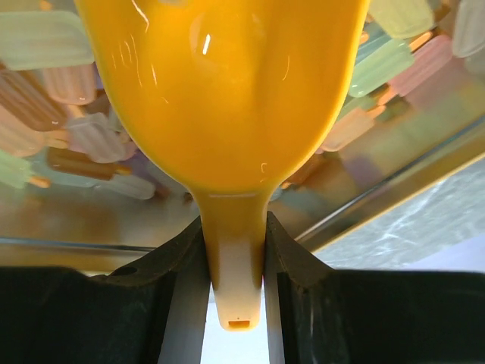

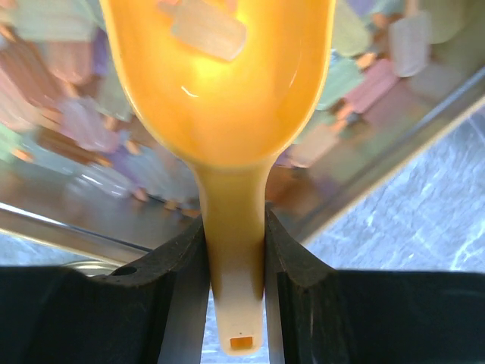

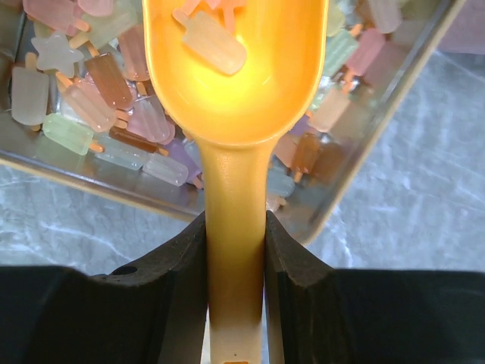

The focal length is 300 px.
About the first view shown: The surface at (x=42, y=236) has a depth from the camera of 12.8 cm.
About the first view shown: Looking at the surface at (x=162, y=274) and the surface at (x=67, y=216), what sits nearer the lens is the surface at (x=162, y=274).
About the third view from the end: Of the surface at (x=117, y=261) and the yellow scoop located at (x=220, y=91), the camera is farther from the surface at (x=117, y=261).
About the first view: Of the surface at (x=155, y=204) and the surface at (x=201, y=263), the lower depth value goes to the surface at (x=201, y=263).
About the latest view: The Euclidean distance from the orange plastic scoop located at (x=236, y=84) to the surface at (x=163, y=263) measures 6.5 cm.
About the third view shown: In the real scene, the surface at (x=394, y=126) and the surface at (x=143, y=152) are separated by 18.3 cm, point to point.
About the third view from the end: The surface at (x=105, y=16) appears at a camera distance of 7.6 cm.
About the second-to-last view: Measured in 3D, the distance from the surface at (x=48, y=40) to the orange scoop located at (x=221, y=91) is 7.3 cm.
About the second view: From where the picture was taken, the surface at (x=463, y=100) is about 12.3 cm away.
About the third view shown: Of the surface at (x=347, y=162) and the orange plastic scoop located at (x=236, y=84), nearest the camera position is the orange plastic scoop located at (x=236, y=84).
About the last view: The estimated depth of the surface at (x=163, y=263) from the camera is 8.2 cm.
